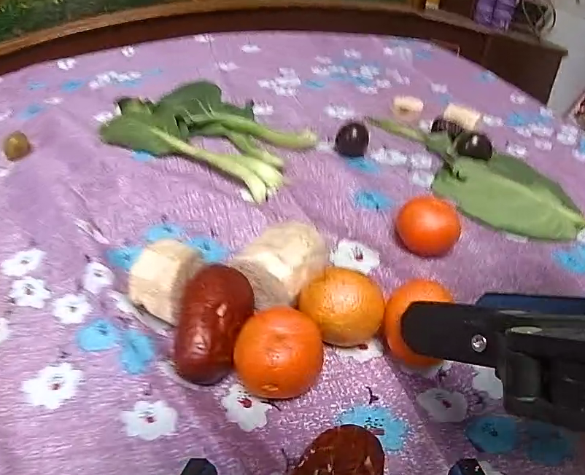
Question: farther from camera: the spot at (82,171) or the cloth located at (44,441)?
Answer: The spot at (82,171).

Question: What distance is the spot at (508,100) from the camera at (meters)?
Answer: Approximately 0.479 m.

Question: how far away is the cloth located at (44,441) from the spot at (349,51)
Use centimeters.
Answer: It's about 57.9 cm.

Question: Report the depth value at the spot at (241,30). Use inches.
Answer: Around 46.9 in.

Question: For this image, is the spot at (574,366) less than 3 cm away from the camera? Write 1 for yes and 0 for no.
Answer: 0

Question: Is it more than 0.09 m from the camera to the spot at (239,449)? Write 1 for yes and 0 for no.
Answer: 1

